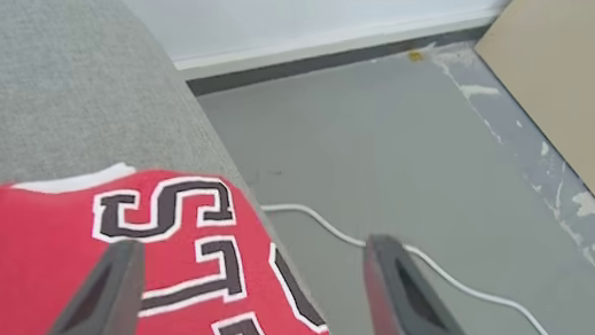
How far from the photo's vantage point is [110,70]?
34.7cm

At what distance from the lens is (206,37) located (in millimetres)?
646

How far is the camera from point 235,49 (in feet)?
2.244

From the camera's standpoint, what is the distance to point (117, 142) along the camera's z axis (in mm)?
311

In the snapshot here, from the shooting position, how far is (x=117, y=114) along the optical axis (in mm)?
326

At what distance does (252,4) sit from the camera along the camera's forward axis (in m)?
0.643

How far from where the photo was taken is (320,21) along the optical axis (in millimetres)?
718
